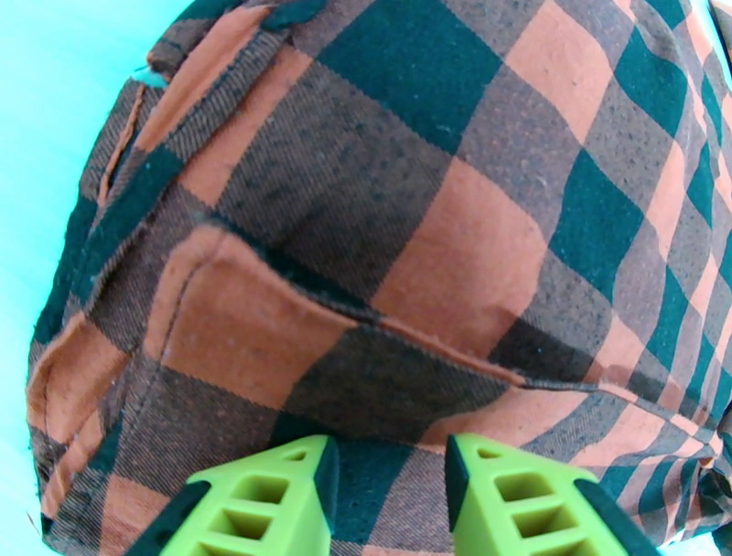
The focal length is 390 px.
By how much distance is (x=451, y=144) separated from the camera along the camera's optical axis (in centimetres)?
8.8

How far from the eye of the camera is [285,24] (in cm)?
7.1

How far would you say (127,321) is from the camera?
0.06 metres

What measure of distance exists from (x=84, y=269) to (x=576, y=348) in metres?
0.14

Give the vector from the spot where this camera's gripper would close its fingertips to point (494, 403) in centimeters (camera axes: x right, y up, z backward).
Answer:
(2.9, 1.2, -0.6)

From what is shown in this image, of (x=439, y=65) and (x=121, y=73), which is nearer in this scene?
(x=121, y=73)

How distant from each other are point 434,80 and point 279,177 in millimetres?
45

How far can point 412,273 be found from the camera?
0.281ft

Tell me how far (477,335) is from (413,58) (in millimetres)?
70

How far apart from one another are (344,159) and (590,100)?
9.1 centimetres

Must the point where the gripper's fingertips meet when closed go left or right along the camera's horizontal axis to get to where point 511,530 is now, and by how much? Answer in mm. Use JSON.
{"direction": "right", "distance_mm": 19}

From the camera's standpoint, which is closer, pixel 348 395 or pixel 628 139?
pixel 348 395

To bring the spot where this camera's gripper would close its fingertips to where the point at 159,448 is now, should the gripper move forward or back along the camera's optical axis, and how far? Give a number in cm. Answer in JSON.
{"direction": "back", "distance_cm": 2.2}

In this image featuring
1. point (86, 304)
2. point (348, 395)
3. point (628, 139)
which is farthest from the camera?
point (628, 139)

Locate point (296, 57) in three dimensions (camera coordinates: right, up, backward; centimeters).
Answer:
(-1.8, 4.7, -7.4)

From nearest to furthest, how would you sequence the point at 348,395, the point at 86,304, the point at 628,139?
the point at 86,304
the point at 348,395
the point at 628,139

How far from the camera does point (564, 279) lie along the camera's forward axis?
0.10 meters

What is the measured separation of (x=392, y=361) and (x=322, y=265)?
26mm

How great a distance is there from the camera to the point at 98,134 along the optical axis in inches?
2.44

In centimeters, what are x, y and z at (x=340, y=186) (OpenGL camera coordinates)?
(-0.8, 1.7, -7.8)

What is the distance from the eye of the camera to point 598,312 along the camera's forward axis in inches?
4.42

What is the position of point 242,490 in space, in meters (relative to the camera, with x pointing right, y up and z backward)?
(-0.027, -0.044, -0.063)

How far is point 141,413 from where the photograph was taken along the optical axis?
0.216 ft

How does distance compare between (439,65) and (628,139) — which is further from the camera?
(628,139)

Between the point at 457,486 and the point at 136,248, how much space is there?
8.7cm

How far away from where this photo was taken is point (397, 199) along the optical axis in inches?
3.25

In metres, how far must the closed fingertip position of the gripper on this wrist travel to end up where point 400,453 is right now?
0.004
